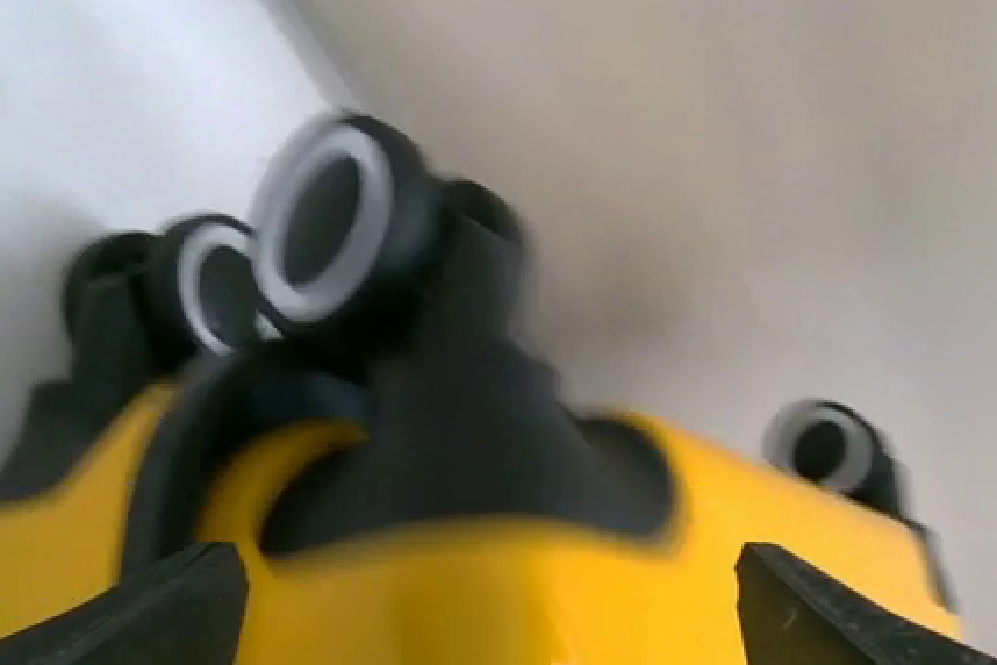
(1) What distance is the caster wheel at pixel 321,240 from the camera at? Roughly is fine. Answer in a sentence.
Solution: From the lens, the caster wheel at pixel 321,240 is about 8in away.
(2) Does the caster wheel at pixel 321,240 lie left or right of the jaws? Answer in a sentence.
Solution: To bring the tool in line with the caster wheel at pixel 321,240, nudge it left.
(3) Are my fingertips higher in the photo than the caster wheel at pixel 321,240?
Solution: No.
